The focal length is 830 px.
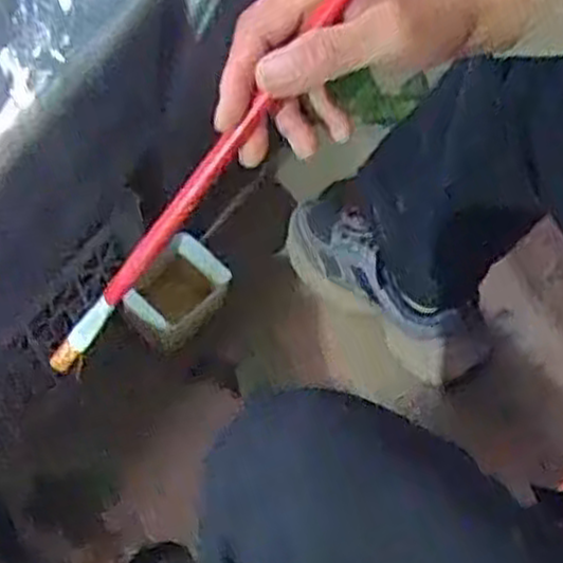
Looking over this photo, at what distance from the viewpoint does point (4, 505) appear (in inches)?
29.98

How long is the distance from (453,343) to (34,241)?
1.328 ft

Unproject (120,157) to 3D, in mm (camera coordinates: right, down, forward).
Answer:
(-141, -106, 748)

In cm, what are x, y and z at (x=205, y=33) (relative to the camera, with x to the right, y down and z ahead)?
(-6.0, -19.6, 69.9)

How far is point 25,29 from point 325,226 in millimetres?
407

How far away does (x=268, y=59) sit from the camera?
0.355 metres

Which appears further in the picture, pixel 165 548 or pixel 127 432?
pixel 127 432

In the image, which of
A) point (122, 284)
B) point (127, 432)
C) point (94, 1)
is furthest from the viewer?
point (127, 432)

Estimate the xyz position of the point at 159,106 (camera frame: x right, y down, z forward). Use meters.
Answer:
(-0.103, -0.146, 0.732)

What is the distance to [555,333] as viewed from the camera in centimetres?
89.1

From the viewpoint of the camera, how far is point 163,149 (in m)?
0.790

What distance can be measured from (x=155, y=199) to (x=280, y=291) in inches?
6.49

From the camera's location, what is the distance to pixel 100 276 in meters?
0.797

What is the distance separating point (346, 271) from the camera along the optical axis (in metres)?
0.880

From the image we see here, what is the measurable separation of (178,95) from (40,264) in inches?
7.38

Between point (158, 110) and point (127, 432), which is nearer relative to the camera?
point (158, 110)

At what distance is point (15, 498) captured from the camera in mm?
767

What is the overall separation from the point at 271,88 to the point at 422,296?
479mm

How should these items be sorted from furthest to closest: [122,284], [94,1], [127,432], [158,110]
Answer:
[127,432]
[158,110]
[94,1]
[122,284]

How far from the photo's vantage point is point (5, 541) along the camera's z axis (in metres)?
0.762

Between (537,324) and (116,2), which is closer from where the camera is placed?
(116,2)

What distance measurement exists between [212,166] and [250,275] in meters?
0.495

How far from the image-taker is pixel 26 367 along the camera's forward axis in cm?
74.5
